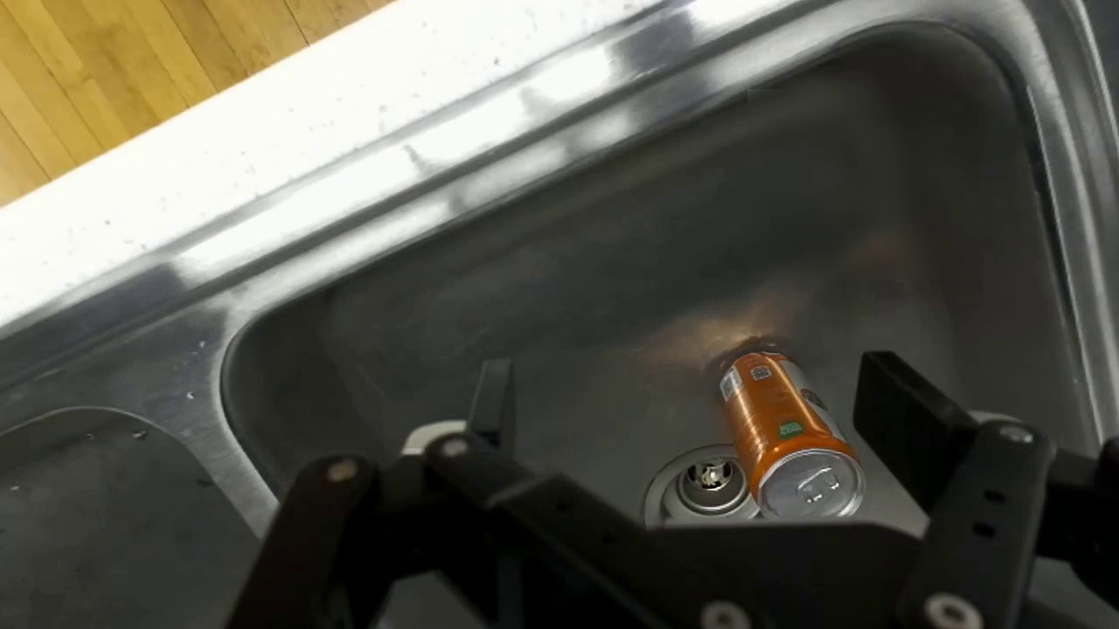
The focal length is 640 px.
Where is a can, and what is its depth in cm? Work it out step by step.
Pixel: (798, 459)
Edges: (738, 454), (834, 422)
Size in pixels = √((834 − 738)² + (454 − 422)²) = 101 px
Real size ≈ 5.3 cm
Depth = focal length × real size ÷ size in pixels = 640 × 5.3 ÷ 101 = 33.6 cm
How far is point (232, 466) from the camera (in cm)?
29.8
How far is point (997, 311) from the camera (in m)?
0.306
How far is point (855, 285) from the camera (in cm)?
39.5
